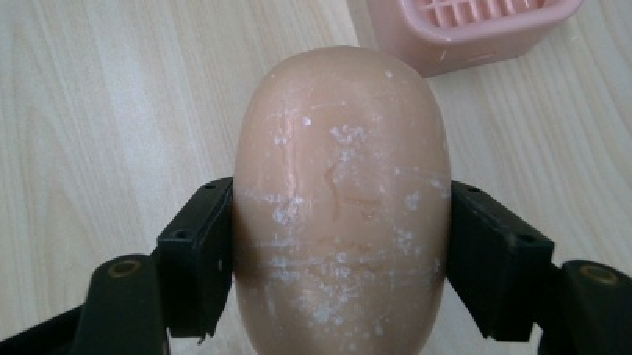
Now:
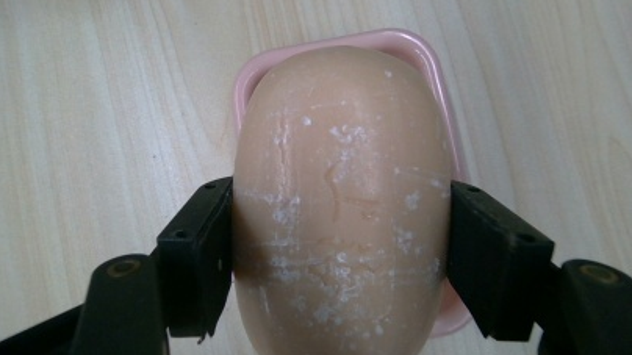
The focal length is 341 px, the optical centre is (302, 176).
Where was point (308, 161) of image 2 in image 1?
moved
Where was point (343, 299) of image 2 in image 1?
moved
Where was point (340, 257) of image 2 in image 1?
moved
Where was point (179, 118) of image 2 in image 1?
out of view
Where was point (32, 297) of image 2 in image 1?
[145, 67]
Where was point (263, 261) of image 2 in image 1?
moved
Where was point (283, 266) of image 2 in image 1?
moved
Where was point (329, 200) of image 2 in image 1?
moved
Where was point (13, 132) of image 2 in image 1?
out of view
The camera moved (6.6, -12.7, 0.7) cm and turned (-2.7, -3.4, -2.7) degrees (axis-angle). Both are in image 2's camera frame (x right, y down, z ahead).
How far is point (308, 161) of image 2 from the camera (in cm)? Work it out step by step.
Same point in image 1: it moved, so can't triangulate
Depth by eye ≈ 7.3 cm
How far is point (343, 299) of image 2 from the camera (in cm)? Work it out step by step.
Same point in image 1: it moved, so can't triangulate
Depth by eye ≈ 7.1 cm
